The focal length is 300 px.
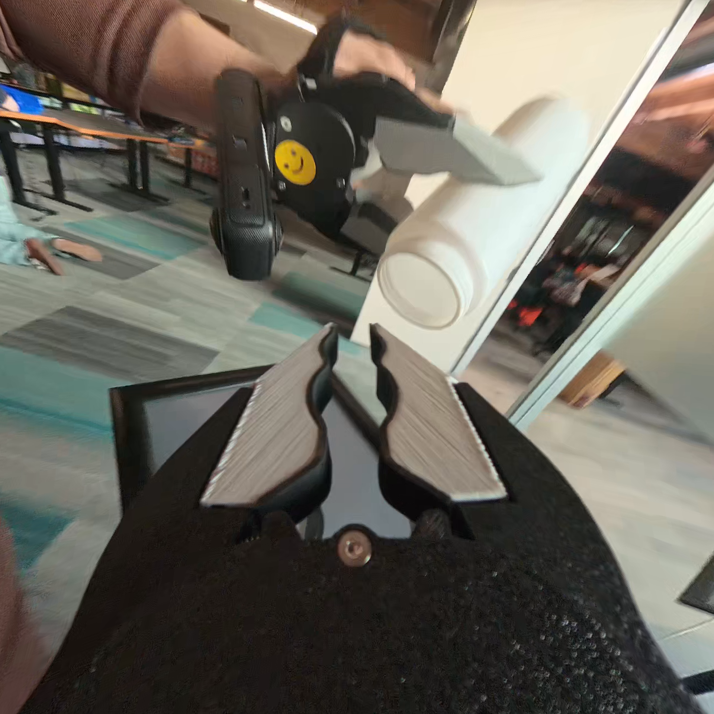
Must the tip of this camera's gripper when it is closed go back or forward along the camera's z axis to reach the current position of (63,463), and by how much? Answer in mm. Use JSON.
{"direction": "forward", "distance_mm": 974}

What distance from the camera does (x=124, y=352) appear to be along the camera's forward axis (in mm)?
1660

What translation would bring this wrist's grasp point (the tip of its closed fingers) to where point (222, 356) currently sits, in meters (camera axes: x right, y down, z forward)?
(-0.851, 0.008, 1.745)

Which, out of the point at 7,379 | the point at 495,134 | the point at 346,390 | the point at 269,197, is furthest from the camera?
the point at 7,379

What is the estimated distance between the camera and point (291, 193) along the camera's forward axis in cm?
20.4

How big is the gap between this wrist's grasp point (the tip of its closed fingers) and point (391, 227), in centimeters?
11.7

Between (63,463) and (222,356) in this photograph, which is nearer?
(63,463)

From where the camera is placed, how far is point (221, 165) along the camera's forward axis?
141mm

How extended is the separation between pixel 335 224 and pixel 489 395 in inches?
104.83

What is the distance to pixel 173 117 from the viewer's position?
9.65 inches

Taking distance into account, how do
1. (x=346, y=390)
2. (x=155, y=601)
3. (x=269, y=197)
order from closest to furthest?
(x=155, y=601)
(x=269, y=197)
(x=346, y=390)

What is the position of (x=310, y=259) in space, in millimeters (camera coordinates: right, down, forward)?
(-618, -1293, 3967)

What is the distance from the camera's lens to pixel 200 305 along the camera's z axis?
227.7 cm

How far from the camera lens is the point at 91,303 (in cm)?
189.9

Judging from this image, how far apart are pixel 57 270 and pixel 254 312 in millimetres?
1256

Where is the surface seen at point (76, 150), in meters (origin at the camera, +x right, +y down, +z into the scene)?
(-4.174, -3.079, 4.457)

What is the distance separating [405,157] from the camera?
0.560 feet

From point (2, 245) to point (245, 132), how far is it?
2.836 metres

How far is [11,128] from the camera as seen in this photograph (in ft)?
7.107

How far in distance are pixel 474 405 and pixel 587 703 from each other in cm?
5.9

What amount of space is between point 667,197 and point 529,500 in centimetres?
667.0

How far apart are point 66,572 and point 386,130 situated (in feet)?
4.544

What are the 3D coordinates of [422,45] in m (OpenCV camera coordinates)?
(1.035, -4.946, 4.751)

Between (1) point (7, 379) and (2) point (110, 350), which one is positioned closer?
(1) point (7, 379)

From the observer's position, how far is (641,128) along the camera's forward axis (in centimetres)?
465.3

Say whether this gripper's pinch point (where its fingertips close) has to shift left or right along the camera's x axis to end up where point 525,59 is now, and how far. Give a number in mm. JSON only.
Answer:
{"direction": "right", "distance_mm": 883}

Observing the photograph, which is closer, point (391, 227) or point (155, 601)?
point (155, 601)
